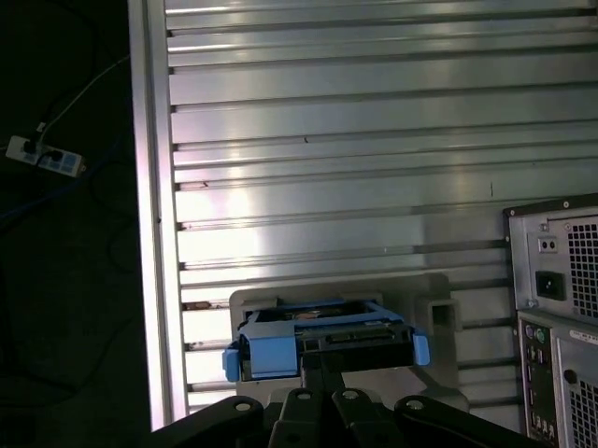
<question>does the surface at (63, 209) sit closer to the lens than the surface at (332, 96) does
(yes/no)</question>
<answer>No.</answer>
<question>What's the camera depth reading for the surface at (221, 343) (cm)? Tell me briefly.</question>
<answer>Estimated at 36.5 cm.</answer>
<question>Using depth, how far is the surface at (426, 254) from the surface at (210, 361) (cm)? Tell me briefly.</question>
<answer>Around 23.9 cm, point to point.</answer>
<question>Compute the depth of the surface at (314, 299) in camera coordinates. Use cm. Tell me briefly.</question>
<answer>Roughly 36.3 cm.</answer>
<question>What is the depth value of the surface at (426, 254) (cm)? Tell me briefly.</question>
<answer>About 37.1 cm.</answer>
<question>Camera-to-surface at (210, 361) range (cm)? Tell me briefly.</question>
<answer>Its depth is about 36.3 cm.</answer>
